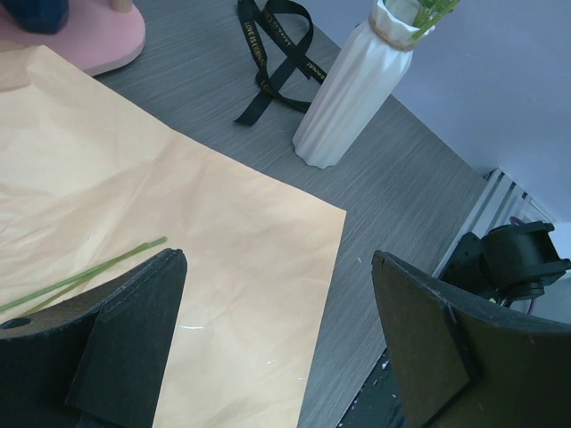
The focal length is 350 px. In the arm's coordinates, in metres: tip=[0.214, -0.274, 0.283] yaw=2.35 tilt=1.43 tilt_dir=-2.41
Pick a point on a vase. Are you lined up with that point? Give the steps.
Vase: at (373, 61)
Going straight down, the gripper lands at: (201, 357)
Gap right in the picture ≈ 0.128 m
Gap up in the picture ≈ 0.277 m
Picture right, in the arm's axes = (cos(yaw), sin(yaw)) = (cos(2.35), sin(2.35)) = (-0.703, 0.711)
Picture up, in the arm's axes = (-sin(yaw), cos(yaw)) = (-0.711, -0.703)
Move = gap right × picture right + gap up × picture up = 0.128 × (-0.703, 0.711) + 0.277 × (-0.711, -0.703) = (-0.287, -0.104) m
Goal = tip + move = (0.214, -0.274) + (-0.287, -0.104) = (-0.073, -0.378) m
Distance to move = √((-0.287)² + (-0.104)²) = 0.305 m
Lined up (within 0.02 m)? 0.305 ≥ 0.02, so no
